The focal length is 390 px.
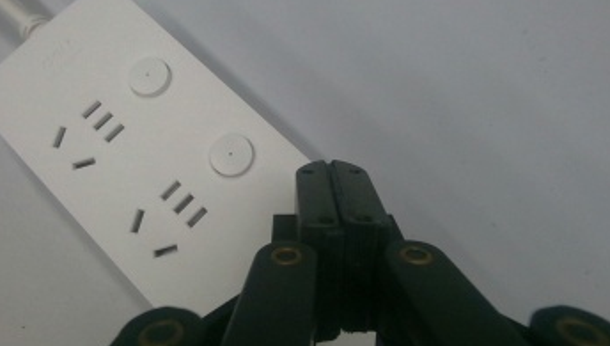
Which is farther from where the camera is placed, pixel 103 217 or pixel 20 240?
pixel 20 240

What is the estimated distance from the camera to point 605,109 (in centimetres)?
16.5

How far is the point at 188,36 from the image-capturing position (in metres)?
0.171

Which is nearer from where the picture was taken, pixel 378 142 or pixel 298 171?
pixel 298 171

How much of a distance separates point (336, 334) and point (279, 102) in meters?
0.108

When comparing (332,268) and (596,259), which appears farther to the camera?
(596,259)

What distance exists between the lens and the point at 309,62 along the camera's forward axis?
0.168 m

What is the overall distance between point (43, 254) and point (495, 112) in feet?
0.637

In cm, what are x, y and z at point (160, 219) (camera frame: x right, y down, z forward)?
(-4.6, 1.5, 12.2)

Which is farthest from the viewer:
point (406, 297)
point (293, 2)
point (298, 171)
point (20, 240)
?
point (293, 2)

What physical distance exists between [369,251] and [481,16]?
0.145m

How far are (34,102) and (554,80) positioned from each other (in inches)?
8.09

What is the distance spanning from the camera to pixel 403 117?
16.3 centimetres

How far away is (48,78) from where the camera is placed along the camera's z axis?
13.3cm

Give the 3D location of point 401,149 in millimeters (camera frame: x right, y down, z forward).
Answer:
(39, -9, 160)

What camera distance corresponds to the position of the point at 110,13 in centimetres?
13.9

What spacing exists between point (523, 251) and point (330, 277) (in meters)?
0.110

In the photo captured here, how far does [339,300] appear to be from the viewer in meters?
0.076

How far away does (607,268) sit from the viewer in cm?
15.1

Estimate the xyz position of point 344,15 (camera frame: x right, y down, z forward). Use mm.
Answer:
(18, -71, 174)

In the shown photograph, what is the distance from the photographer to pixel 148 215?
0.401ft

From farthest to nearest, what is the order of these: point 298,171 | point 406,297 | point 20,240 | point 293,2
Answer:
point 293,2 > point 20,240 > point 298,171 > point 406,297
